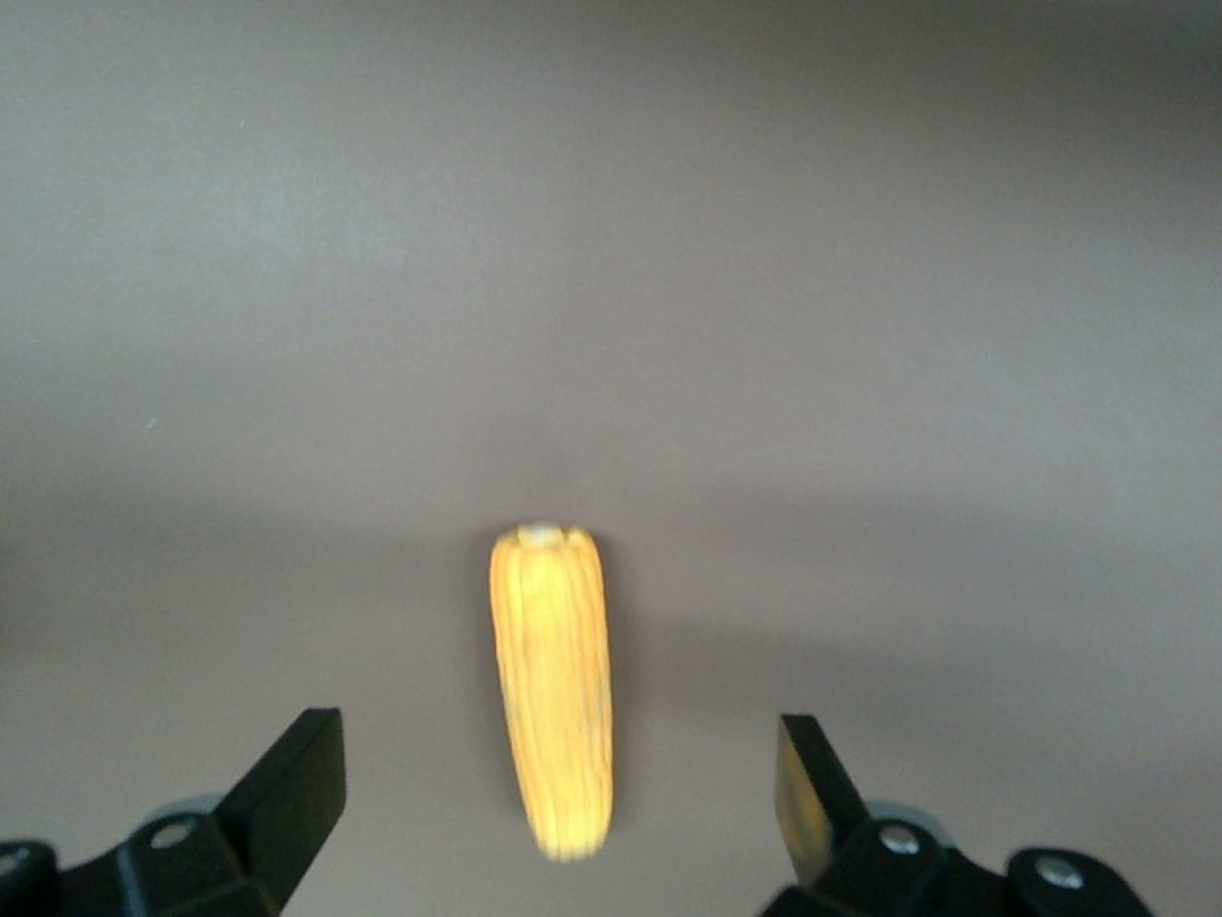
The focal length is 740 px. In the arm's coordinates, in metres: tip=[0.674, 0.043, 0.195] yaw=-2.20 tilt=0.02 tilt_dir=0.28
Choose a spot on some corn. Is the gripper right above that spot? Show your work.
Corn: pixel (548, 610)
Going straight down, the gripper lands at: (596, 554)
Error right in the picture ≈ -0.021 m
Error up in the picture ≈ -0.021 m
Picture right, in the arm's axes = (cos(yaw), sin(yaw)) = (cos(-2.20), sin(-2.20)) = (-0.589, -0.808)
Picture up, in the arm's axes = (-sin(yaw), cos(yaw)) = (0.808, -0.589)
Move = error right × picture right + error up × picture up = -0.021 × (-0.589, -0.808) + (-0.021) × (0.808, -0.589) = (-0.005, 0.029) m
Goal = tip + move = (0.674, 0.043) + (-0.005, 0.029) = (0.669, 0.072) m
Distance to move = √((-0.005)² + 0.029²) = 0.029 m
Lined up (within 0.02 m)? 0.029 ≥ 0.02, so no
